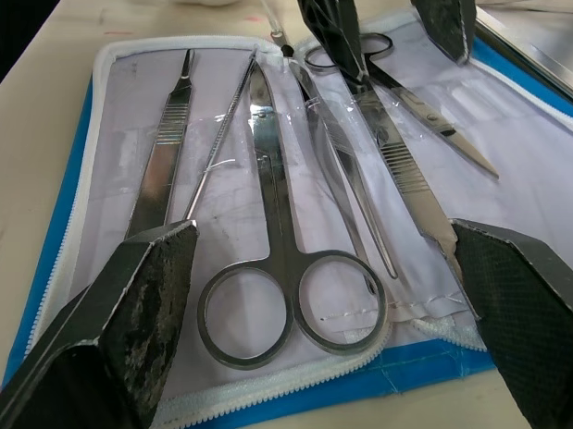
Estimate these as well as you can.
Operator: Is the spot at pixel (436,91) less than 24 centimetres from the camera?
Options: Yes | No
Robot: Yes
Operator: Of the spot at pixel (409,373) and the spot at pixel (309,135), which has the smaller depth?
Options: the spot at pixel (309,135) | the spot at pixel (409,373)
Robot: the spot at pixel (409,373)
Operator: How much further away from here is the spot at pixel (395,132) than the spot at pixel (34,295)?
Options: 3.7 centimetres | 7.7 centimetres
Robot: 3.7 centimetres
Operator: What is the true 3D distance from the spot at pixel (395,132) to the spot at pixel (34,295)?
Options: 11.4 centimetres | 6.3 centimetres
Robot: 11.4 centimetres
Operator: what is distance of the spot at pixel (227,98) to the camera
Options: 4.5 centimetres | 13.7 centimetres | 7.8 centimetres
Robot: 13.7 centimetres
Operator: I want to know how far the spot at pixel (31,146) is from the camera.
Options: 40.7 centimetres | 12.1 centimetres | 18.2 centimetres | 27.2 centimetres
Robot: 12.1 centimetres
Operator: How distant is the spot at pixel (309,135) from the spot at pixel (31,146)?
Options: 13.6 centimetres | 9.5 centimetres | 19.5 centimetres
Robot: 9.5 centimetres
